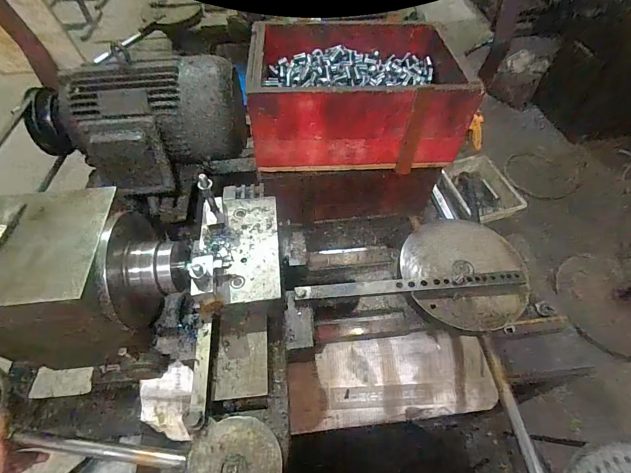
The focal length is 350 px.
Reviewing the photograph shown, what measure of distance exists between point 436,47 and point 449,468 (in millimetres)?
740

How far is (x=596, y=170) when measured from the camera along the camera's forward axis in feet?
4.68

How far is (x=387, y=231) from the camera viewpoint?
76.9 centimetres

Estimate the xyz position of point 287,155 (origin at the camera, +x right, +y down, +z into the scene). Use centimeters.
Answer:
(-4.8, -13.9, 60.4)

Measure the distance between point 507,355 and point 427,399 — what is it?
177mm

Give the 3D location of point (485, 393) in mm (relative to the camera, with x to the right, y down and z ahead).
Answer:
(276, 256, 568)

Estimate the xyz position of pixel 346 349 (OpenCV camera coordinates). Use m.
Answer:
(0.050, 0.185, 0.574)

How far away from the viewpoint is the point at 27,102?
2.080 feet

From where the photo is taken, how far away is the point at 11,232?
0.40 metres

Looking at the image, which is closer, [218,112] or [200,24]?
[218,112]

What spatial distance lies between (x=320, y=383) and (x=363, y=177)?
0.40m

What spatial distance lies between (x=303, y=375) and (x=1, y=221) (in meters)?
0.45

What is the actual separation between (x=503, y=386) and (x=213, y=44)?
4.185ft

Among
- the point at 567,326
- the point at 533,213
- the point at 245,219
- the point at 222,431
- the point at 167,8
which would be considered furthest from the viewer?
the point at 533,213

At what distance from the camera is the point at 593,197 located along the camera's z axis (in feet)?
4.92

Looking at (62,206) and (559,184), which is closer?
(62,206)

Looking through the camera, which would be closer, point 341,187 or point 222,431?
point 222,431

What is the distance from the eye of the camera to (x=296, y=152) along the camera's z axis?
0.60 meters

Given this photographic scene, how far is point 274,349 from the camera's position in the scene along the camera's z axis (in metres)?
0.47

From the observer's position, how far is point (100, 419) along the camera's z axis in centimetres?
57.4

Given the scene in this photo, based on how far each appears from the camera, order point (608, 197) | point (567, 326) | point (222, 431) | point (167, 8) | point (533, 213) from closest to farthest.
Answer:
point (222, 431) → point (567, 326) → point (167, 8) → point (608, 197) → point (533, 213)

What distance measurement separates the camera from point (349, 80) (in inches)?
23.96

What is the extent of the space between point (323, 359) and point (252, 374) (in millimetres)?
163
